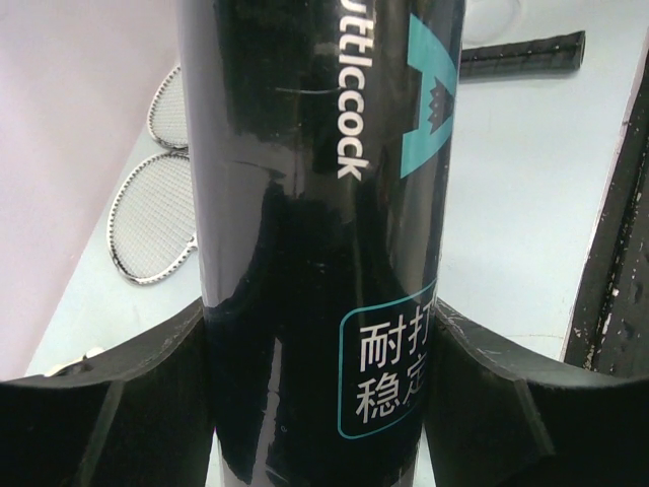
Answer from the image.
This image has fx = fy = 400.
Let me know the depth of point (531,234). In m, please. Round it. Answer: approximately 0.33 meters
What distance is point (353,220) from the camera at (m)? Round it. Answer: approximately 0.08 meters
0.2 meters: is point (625,314) farther than that from the camera? Answer: yep
If I drew a straight line from point (625,314) to point (602,190), how long would it be (m)? Round it. Answer: approximately 0.10 meters
